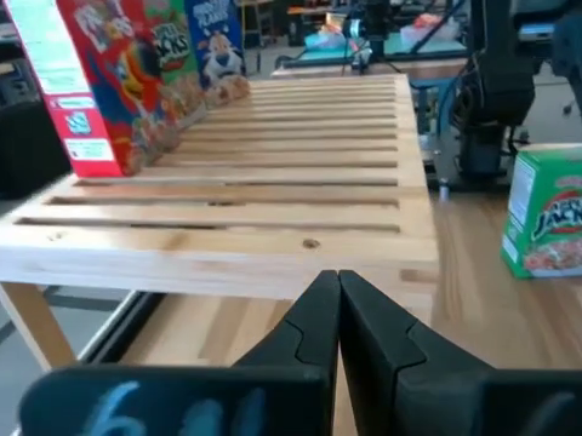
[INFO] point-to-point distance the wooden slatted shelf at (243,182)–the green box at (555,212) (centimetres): 28.8
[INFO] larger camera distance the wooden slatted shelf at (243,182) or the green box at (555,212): green box
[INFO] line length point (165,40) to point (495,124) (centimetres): 41.3
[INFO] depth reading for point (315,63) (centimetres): 155.5
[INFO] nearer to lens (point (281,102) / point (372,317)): point (372,317)
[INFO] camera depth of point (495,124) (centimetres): 50.5
